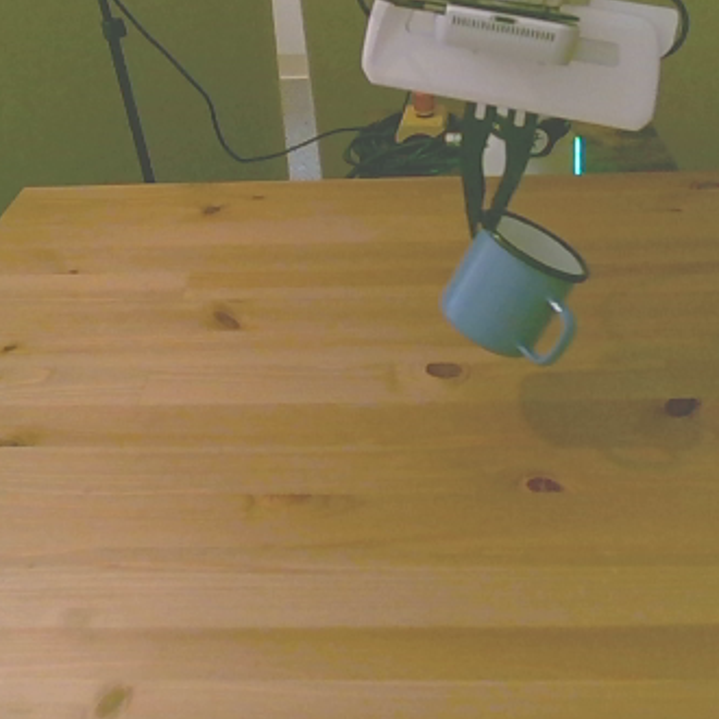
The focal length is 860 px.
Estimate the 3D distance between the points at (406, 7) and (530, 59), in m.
0.089
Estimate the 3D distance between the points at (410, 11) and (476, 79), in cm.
6.2
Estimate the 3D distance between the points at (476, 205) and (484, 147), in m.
0.043
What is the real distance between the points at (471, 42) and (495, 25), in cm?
1.9
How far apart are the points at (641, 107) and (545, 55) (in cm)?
7.1
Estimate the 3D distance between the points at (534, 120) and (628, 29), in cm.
8.4
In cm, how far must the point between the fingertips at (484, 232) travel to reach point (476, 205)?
2.6
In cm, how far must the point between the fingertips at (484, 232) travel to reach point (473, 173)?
4.9
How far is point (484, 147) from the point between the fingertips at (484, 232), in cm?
6.7
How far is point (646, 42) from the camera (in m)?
0.543
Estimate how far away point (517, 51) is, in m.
0.564
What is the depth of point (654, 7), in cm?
54.8
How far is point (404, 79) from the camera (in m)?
0.587
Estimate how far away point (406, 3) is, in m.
0.569
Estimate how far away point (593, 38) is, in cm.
55.2
